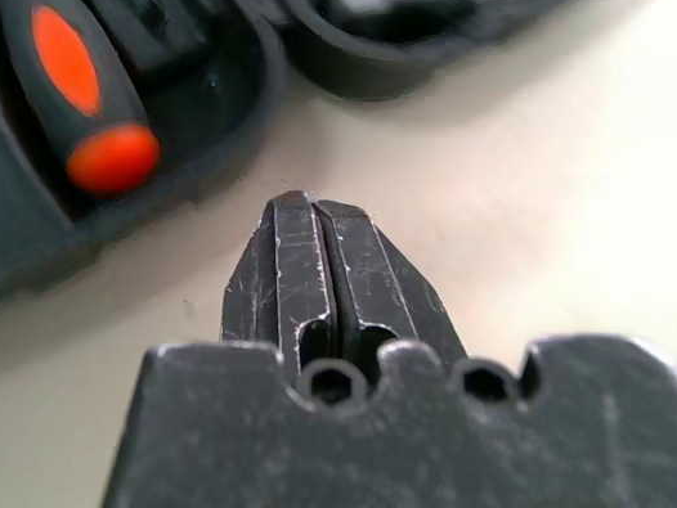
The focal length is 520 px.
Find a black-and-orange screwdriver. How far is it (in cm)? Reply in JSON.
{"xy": [79, 89], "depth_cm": 12.6}
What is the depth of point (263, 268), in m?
0.07
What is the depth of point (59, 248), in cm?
10.9
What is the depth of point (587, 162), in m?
0.15
